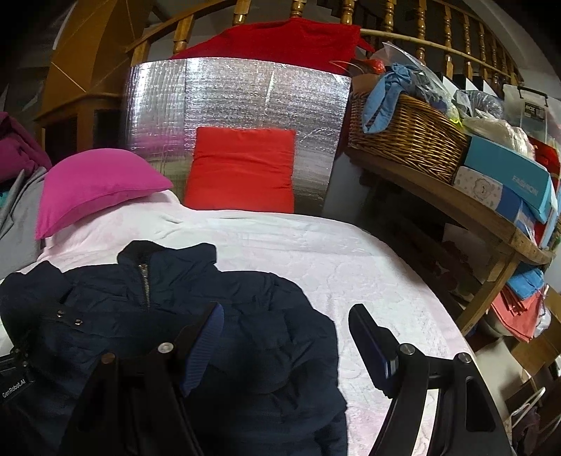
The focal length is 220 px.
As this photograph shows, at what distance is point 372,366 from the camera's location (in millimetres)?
76

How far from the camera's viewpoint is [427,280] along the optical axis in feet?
2.177

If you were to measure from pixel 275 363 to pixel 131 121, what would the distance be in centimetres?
104.7

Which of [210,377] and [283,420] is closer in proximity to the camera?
[283,420]

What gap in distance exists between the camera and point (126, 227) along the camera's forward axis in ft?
1.405

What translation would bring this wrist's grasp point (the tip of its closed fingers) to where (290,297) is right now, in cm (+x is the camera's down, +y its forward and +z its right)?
(3.8, 17.1, 0.9)

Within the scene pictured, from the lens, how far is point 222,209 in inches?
24.79

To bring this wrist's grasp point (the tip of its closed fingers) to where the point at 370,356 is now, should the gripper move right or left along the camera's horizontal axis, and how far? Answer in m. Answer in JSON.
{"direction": "right", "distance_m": 0.037}

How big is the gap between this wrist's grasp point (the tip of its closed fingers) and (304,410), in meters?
0.127

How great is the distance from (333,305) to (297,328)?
128 millimetres

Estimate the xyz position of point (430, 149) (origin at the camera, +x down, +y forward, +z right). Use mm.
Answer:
(-275, 465, 423)

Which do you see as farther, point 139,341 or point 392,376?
point 139,341

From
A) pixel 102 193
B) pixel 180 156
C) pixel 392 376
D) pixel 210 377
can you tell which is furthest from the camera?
pixel 180 156

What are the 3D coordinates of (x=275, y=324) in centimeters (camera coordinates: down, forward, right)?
(10.0, 25.9, -1.1)

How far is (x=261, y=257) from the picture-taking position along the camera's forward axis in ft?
1.474

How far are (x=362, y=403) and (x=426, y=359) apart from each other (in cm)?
21.7

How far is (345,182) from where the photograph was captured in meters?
0.942

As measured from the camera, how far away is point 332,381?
19.2cm

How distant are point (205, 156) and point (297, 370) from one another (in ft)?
2.501

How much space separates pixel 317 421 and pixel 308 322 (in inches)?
5.11

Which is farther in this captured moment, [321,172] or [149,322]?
[321,172]

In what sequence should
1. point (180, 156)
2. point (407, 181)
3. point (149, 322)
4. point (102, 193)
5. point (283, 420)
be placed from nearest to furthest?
point (283, 420) → point (149, 322) → point (102, 193) → point (407, 181) → point (180, 156)

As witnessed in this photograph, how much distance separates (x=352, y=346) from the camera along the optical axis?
287 millimetres

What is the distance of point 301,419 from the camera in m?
0.151

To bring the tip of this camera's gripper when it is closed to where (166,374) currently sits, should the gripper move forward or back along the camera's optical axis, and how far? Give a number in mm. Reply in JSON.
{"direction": "back", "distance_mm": 74}

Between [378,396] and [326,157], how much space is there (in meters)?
0.870

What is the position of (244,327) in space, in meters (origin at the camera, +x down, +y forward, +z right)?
(0.105, 0.259, -0.050)
